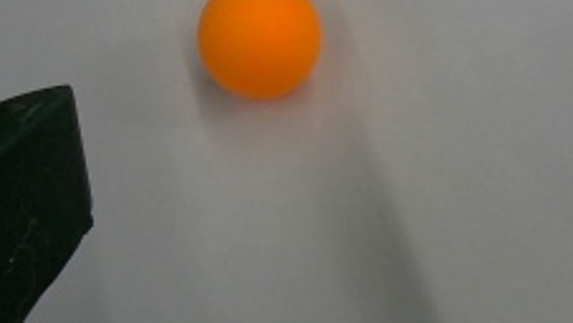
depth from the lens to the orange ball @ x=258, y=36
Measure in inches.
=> 6.5
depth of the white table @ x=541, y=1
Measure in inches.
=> 7.9
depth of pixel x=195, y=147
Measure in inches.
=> 7.5
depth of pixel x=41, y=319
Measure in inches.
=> 6.9
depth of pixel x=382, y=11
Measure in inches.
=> 8.0
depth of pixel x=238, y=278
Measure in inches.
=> 6.9
